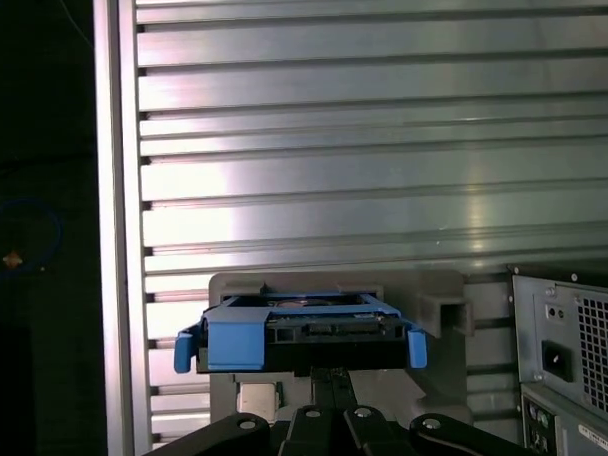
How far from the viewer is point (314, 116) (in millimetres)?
347

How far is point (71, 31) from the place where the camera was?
3.860 feet

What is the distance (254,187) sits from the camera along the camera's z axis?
1.130ft

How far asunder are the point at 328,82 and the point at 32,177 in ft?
3.745

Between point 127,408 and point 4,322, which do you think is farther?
point 4,322

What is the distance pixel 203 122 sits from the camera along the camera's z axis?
347 millimetres

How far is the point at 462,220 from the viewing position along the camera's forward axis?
1.132 ft

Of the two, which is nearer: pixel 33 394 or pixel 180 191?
pixel 180 191

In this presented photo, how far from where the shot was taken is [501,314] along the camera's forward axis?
34.2 cm

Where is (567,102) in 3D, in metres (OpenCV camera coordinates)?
(0.237, -0.113, 0.351)

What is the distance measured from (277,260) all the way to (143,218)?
0.122 metres

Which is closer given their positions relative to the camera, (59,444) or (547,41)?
(547,41)

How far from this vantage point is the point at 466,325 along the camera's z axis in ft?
0.982

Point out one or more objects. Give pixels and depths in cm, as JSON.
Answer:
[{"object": "holder", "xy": [437, 295], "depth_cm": 31.7}, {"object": "disk", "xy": [302, 336], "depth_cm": 18.8}]

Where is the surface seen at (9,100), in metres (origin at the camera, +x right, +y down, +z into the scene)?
(-0.871, -0.377, 1.165)

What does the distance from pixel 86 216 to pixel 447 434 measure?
1.239 metres

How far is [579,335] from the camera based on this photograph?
276 mm

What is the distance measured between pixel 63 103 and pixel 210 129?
1066 millimetres
